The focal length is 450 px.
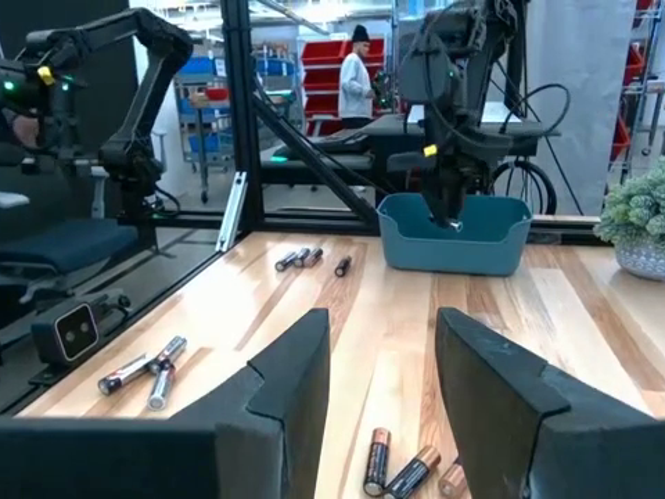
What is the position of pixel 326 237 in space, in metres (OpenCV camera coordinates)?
(-0.010, -0.020, 0.780)

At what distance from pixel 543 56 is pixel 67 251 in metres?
2.369

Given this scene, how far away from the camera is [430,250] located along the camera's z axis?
599 millimetres

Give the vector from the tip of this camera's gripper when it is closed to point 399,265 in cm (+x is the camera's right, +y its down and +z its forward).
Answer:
(8.2, 0.3, 51.2)

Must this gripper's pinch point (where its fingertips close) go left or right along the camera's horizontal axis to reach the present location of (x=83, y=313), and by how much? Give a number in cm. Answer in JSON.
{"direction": "left", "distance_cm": 24.9}

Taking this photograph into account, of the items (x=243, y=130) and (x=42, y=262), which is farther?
(x=42, y=262)

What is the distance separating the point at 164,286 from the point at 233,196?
22.7 cm

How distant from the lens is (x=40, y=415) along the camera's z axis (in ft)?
1.182

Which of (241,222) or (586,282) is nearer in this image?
(586,282)

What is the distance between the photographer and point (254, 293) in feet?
1.878

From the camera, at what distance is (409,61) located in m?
0.517

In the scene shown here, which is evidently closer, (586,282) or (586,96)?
(586,282)

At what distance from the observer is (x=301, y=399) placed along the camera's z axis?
70 mm

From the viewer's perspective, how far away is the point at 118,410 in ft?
1.195

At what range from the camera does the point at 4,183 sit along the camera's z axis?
1838 millimetres

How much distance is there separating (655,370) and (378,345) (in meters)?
0.249

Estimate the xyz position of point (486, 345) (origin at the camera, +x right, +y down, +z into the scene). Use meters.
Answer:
(0.028, 0.018, 0.081)

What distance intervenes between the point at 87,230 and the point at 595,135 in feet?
8.295

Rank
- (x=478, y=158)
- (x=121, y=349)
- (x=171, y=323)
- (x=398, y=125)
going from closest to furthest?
1. (x=121, y=349)
2. (x=171, y=323)
3. (x=478, y=158)
4. (x=398, y=125)

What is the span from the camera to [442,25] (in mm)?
546

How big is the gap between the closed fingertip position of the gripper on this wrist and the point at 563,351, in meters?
0.388

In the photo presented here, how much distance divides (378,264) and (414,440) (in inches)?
13.75

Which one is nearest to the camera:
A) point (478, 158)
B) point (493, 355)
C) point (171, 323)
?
point (493, 355)

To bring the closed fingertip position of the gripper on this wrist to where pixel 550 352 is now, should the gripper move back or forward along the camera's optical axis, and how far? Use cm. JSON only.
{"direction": "forward", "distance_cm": 31.8}

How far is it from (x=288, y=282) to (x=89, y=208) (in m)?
2.087

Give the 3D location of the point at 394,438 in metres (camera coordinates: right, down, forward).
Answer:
(0.045, 0.139, 0.327)

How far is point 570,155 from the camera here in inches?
93.01
